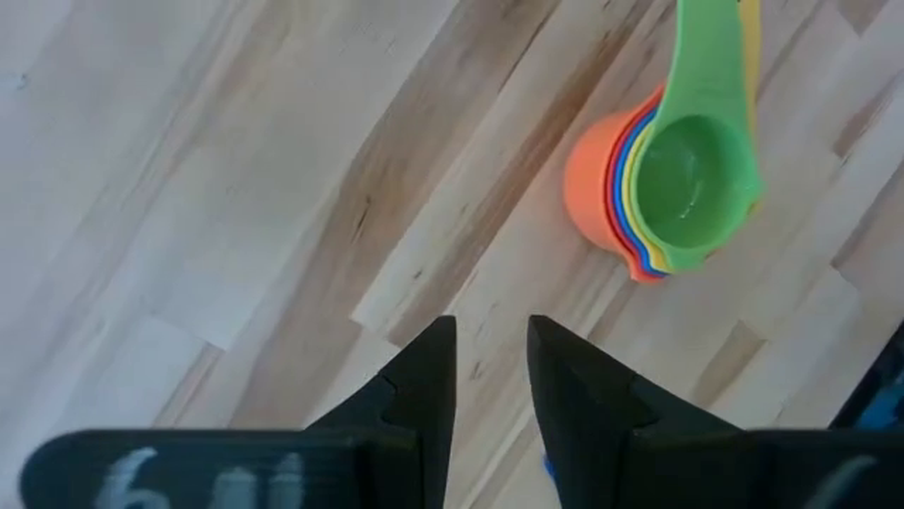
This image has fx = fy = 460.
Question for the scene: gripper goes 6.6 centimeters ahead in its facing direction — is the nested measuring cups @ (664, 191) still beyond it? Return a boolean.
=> True
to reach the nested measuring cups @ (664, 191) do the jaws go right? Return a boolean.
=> True
